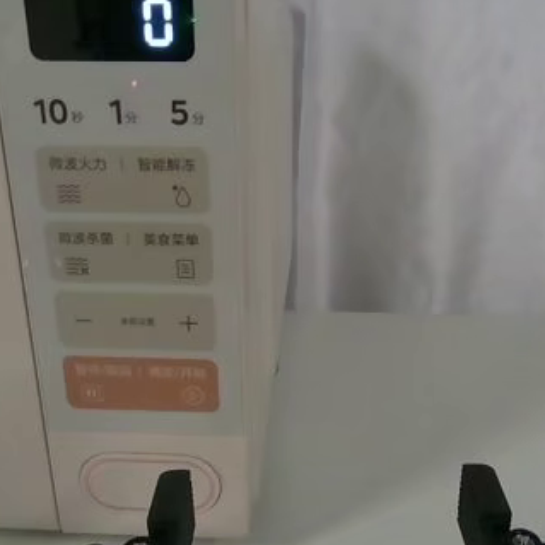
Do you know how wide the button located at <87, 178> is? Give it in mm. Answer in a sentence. In reality, the button located at <87, 178> is 22 mm wide.
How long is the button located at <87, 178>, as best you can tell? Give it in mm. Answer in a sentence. From one end to the other, the button located at <87, 178> is roughly 58 mm.
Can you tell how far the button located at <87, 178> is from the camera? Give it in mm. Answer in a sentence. The camera's distance to the button located at <87, 178> comes out to 228 mm.
